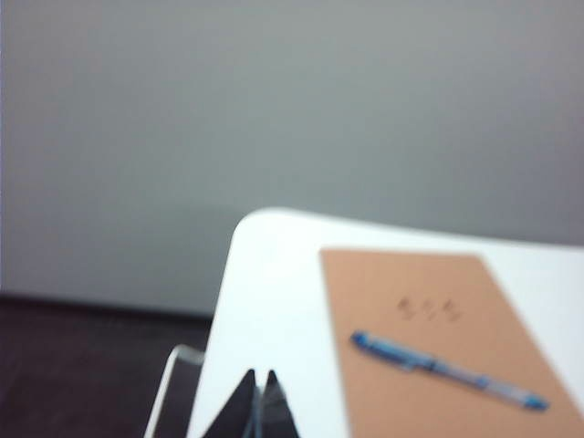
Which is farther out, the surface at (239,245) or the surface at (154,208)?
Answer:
surface at (154,208)
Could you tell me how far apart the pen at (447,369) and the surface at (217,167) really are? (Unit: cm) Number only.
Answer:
63.8
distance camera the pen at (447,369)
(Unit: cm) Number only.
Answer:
32.6
